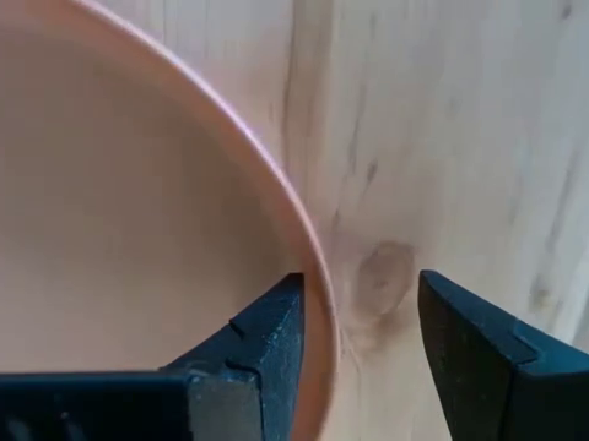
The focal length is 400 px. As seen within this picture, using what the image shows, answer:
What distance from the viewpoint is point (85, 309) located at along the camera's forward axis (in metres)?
0.13

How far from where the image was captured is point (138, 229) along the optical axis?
0.12m

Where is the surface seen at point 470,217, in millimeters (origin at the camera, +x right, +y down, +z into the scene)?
(51, -1, 112)

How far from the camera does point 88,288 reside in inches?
4.87

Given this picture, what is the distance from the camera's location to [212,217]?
0.373 ft

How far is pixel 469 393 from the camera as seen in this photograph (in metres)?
0.07

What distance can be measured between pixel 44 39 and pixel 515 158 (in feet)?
0.41

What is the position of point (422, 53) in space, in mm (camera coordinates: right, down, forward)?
(33, -43, 99)

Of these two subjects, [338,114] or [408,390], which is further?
[408,390]

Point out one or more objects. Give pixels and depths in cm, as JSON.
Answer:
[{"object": "plate", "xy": [75, 221], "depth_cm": 11.7}]

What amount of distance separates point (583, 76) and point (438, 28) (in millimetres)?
41

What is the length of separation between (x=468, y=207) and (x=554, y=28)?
50mm

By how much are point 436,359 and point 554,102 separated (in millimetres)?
75

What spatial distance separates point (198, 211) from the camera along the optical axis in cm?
11.3

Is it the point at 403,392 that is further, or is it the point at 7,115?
the point at 403,392

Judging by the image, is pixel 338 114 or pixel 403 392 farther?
pixel 403 392

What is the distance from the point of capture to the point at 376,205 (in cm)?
11.2

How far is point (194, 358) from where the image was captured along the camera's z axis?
0.06m
